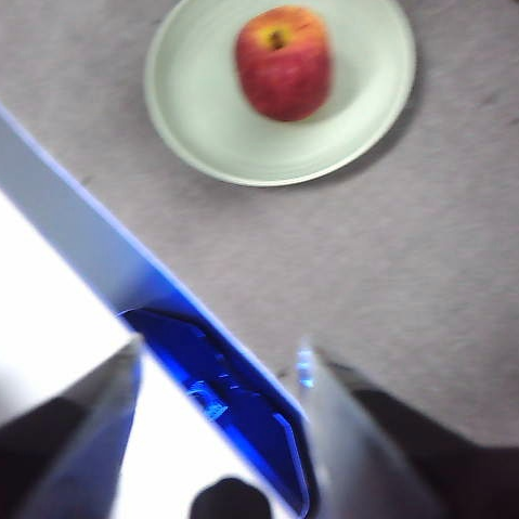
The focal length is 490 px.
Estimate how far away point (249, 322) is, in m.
0.345
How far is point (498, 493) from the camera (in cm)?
5.4
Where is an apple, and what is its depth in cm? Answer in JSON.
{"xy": [283, 47], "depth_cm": 31.7}
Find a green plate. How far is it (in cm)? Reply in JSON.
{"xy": [204, 117], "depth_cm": 39.7}
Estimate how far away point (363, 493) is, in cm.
9.0
